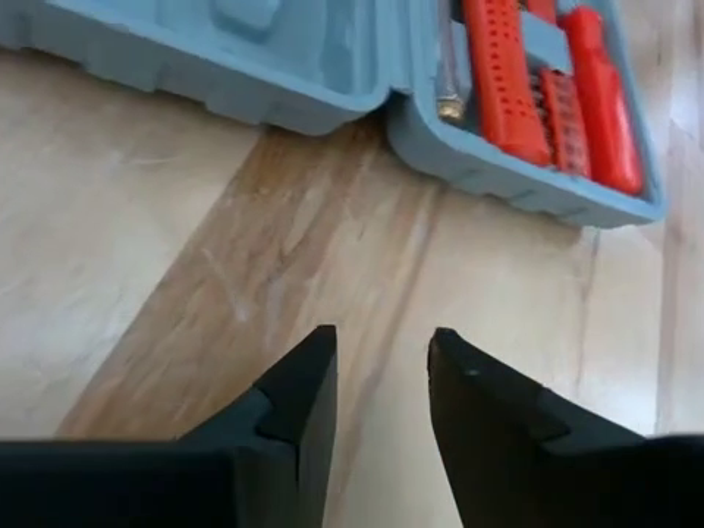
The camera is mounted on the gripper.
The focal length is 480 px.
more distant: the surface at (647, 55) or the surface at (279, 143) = The surface at (647, 55)
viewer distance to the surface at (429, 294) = 6.0 inches
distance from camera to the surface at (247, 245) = 4.9 inches
